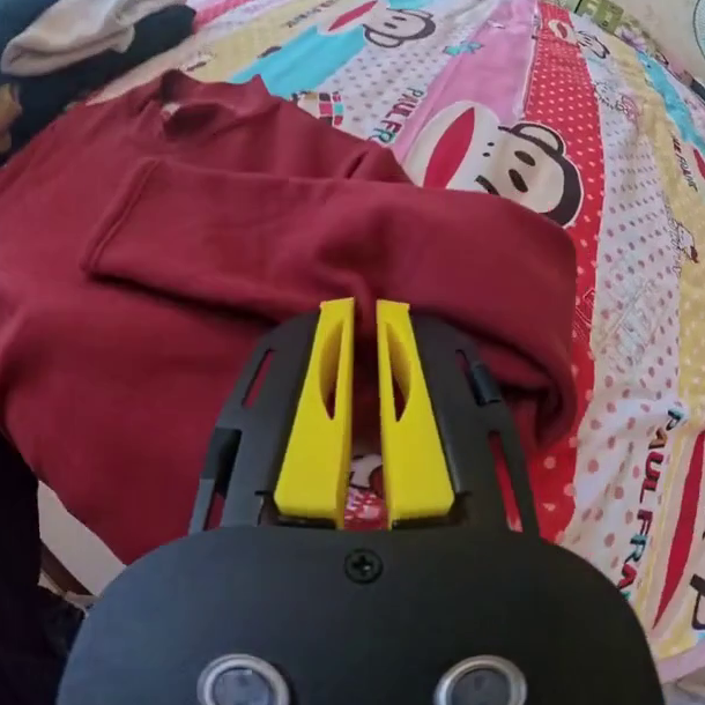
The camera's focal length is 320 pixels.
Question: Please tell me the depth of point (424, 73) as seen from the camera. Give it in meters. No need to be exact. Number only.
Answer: 0.30

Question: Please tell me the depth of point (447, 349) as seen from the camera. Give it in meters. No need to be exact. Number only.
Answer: 0.09

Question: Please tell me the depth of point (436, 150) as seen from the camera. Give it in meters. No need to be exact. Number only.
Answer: 0.25

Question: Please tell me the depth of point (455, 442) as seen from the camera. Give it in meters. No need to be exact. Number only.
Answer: 0.07

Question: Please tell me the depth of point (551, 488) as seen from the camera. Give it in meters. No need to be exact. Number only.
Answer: 0.15

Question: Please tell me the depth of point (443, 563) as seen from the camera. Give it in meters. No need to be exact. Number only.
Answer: 0.05

